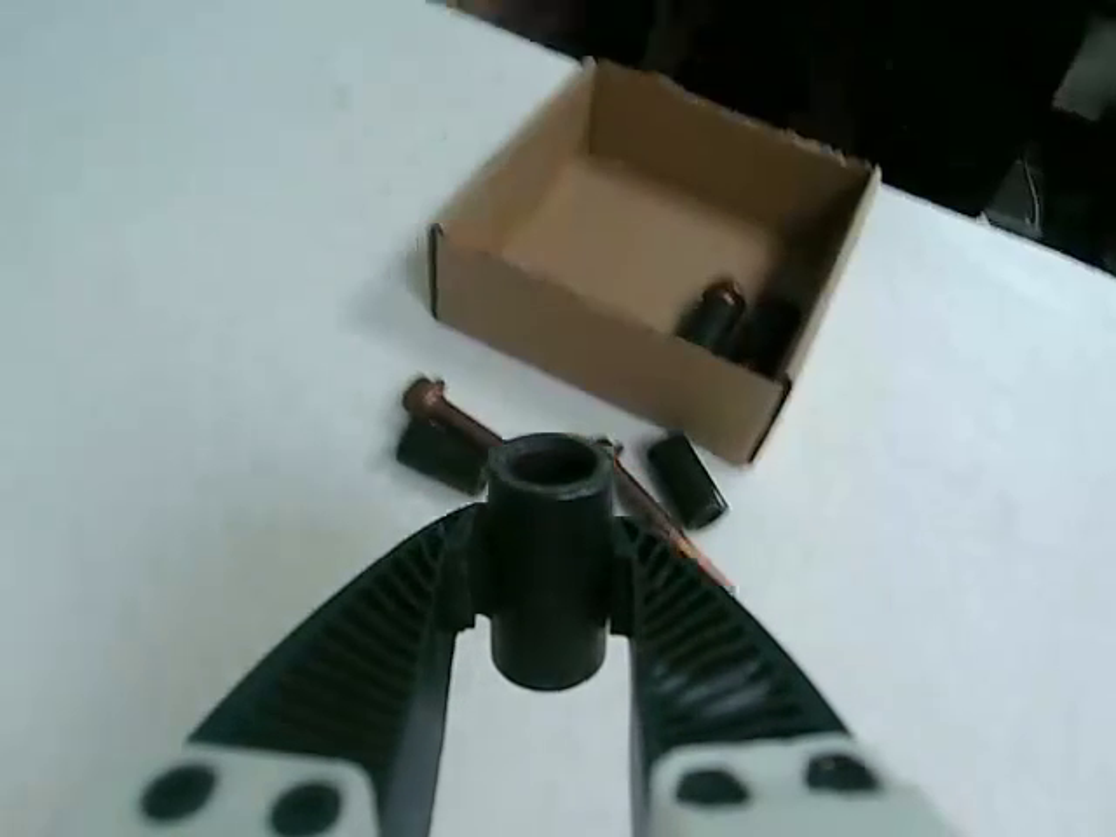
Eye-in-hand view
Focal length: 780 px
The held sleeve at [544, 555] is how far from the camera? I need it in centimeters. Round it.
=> ~12 cm.
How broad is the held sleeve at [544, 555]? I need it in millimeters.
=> ~21 mm.
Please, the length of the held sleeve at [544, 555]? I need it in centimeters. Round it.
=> ~4 cm.
